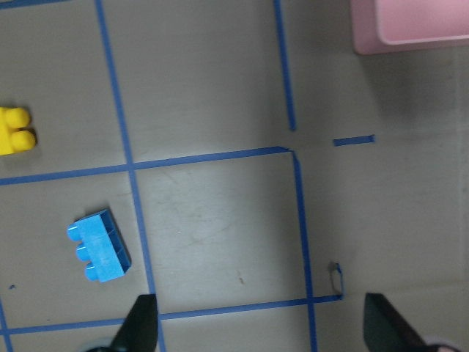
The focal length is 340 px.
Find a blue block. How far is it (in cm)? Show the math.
Location: (101, 248)
Edge pixels: (86, 217), (112, 278)
Size in pixels = sqrt((112 - 86)**2 + (278 - 217)**2) = 66 px
Actual size ~ 9.6 cm
Depth = focal length * actual size / size in pixels = 340 * 9.6 / 66 = 49.5 cm
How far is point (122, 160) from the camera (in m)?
0.492
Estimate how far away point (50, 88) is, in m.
0.476
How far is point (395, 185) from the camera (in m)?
0.502
